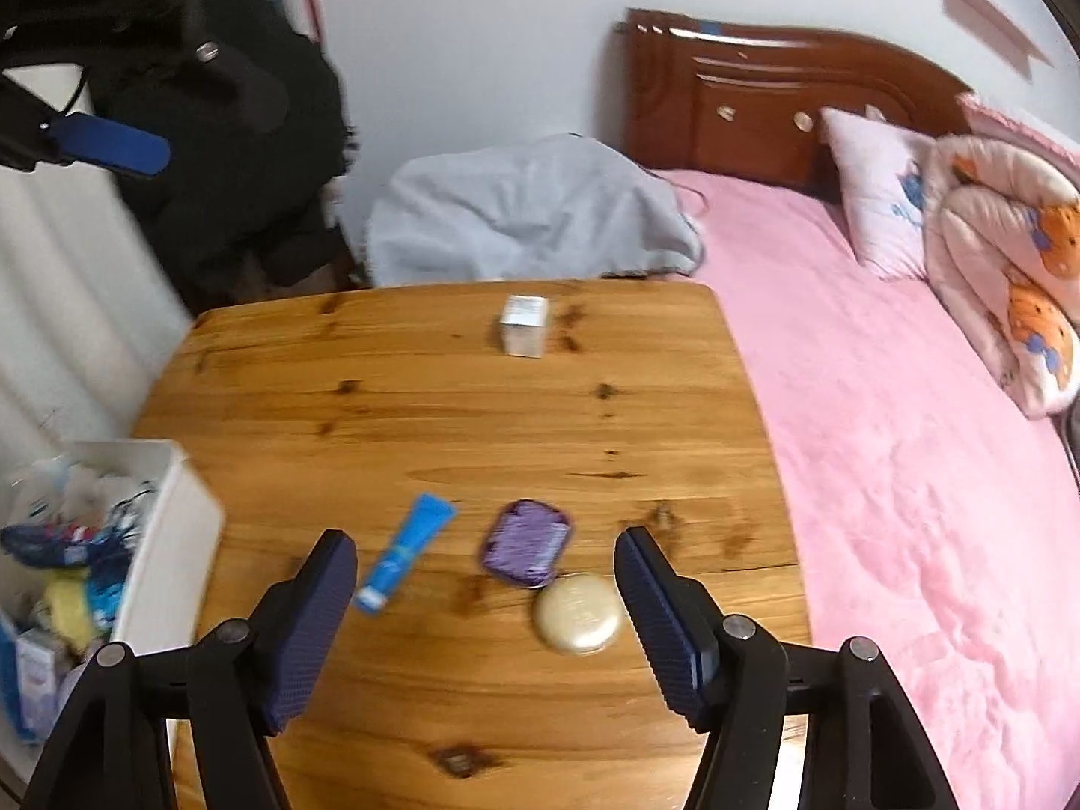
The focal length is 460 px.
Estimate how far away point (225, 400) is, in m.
0.411
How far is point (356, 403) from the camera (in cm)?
38.6
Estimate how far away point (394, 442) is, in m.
0.357
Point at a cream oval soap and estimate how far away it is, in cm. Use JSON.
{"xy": [578, 613], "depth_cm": 24.0}
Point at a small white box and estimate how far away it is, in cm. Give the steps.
Position in the image: (525, 326)
Opposite edges: (520, 356), (526, 296)
Apparent size = sqrt((526 - 520)^2 + (356 - 296)^2) = 60 px
Physical size: about 5.2 cm
Depth = focal length * physical size / apparent size = 460 * 5.2 / 60 = 39.9 cm
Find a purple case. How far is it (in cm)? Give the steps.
Position in the image: (525, 543)
Opposite edges: (490, 526), (560, 559)
Apparent size = sqrt((560 - 490)^2 + (559 - 526)^2) = 77 px
Physical size: about 4.8 cm
Depth = focal length * physical size / apparent size = 460 * 4.8 / 77 = 28.7 cm
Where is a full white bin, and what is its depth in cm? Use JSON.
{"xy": [171, 537], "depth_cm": 26.2}
